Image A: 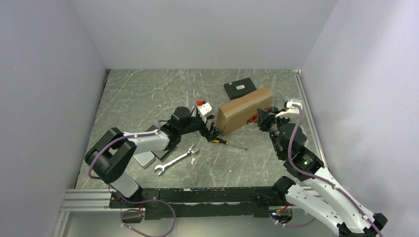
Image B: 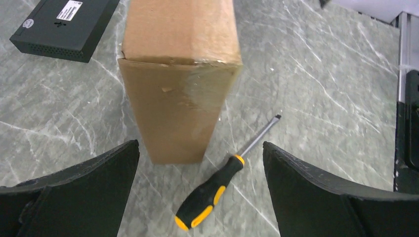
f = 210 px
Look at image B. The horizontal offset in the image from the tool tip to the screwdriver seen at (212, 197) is 0.4 inches right.
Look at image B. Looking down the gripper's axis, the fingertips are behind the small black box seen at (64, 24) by 9.1 inches.
